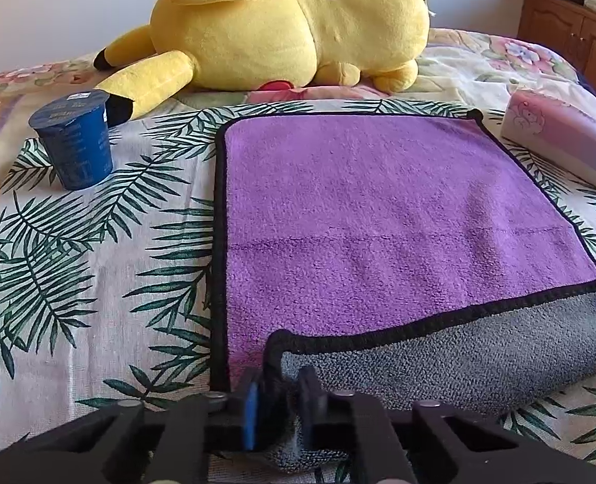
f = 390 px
- how about the towel seen at [382, 217], is it farther than 50 cm from the camera
- No
- Hey, which is nearer the camera, point [22, 224] or point [436, 53]? Reply in plain English.
- Point [22, 224] is closer to the camera.
- Point [1, 336] — depth? Reply in plain English.
- 17.6 cm or so.
- I want to know how far point [227, 53] is from the camera. Reply in plain English.
- I'd estimate 42.3 cm.
- Could you check if point [315, 98] is closer to the camera than 20 cm?
- No
- What's the length of the vector from the towel seen at [382, 217] to point [436, 53]? Reply in plain English.
- They're about 61.5 cm apart.
